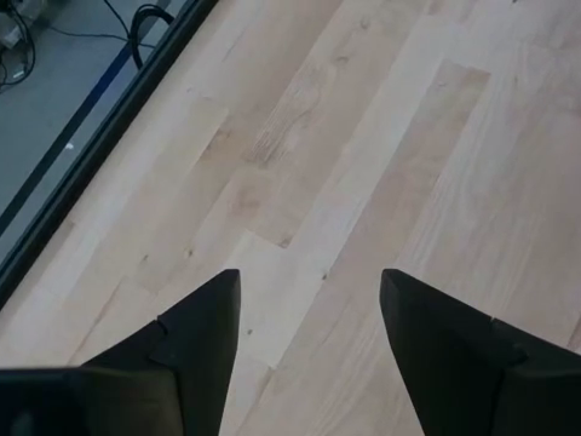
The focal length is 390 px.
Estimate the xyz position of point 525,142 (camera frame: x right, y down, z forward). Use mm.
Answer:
(213, -69, 361)

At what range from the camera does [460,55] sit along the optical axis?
0.41 metres

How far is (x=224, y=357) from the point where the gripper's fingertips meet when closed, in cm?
3.4

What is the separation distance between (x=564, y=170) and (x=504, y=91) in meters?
0.09

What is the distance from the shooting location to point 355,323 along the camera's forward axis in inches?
13.32

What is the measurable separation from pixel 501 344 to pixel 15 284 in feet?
1.64

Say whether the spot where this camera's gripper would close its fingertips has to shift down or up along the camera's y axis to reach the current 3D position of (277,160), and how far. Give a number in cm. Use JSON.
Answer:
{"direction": "up", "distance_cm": 8.0}

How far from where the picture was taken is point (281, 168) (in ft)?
1.33

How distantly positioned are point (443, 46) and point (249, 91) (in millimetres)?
212

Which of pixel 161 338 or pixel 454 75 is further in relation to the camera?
pixel 454 75

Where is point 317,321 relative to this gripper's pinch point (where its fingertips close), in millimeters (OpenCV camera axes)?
(17, 71, 235)

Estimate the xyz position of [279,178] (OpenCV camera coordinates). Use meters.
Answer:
(-0.012, -0.040, 0.402)

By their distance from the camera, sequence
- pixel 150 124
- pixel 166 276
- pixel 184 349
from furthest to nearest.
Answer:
pixel 150 124 → pixel 166 276 → pixel 184 349

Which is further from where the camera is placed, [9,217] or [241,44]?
[9,217]

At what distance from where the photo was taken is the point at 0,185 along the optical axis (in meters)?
1.65

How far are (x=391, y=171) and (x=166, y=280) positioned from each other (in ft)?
0.81

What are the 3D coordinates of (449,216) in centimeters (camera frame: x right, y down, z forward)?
(14.1, -0.2, 35.2)

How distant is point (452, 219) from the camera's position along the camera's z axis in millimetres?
351

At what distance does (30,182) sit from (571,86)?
72.79 inches

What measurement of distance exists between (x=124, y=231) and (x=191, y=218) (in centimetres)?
8.0

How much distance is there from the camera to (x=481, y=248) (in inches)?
13.28

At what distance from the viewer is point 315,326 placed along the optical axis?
13.56 inches

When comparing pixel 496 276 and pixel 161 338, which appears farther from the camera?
pixel 496 276

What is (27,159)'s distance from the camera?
1.66 metres

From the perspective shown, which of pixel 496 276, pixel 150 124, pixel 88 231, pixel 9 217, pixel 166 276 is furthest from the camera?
pixel 9 217

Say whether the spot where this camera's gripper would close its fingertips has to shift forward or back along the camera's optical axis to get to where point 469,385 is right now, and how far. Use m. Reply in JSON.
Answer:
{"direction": "back", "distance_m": 0.043}

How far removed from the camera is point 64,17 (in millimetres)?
1925
